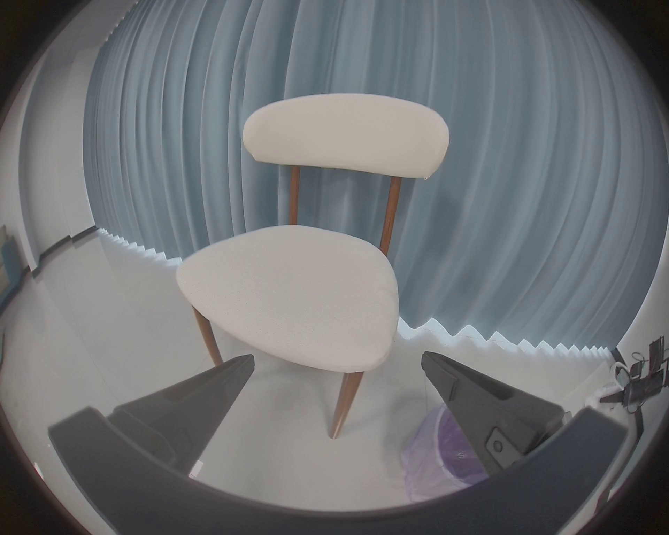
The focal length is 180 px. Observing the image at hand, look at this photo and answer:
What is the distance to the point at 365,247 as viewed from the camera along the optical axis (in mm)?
415

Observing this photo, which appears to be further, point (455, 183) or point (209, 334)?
point (455, 183)

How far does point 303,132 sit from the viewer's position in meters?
0.365

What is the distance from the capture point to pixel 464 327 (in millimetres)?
732

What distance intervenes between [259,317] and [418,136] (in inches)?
16.49

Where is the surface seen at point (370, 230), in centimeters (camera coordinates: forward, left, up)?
(65.1, -13.6, 14.1)

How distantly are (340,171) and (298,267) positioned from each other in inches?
14.50

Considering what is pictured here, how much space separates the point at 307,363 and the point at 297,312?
0.215 feet

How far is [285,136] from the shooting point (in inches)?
14.70

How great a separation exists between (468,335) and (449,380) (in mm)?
984

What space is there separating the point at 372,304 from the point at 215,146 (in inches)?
29.90

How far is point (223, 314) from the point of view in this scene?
214 mm

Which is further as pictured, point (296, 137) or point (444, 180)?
point (444, 180)

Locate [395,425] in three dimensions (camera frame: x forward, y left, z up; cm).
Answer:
(45.4, -19.9, -50.9)

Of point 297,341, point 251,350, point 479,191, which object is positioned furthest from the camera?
point 251,350

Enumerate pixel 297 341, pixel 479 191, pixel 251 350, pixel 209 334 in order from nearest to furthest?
pixel 297 341 < pixel 209 334 < pixel 479 191 < pixel 251 350

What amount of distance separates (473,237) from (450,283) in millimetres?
190

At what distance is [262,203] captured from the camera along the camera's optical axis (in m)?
0.623

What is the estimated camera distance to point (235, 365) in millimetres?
75

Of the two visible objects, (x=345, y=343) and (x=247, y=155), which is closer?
(x=345, y=343)

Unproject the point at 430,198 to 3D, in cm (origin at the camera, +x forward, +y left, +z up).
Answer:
(52.6, -31.4, 22.9)

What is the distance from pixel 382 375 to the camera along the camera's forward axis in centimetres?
62.9

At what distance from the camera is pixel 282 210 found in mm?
583
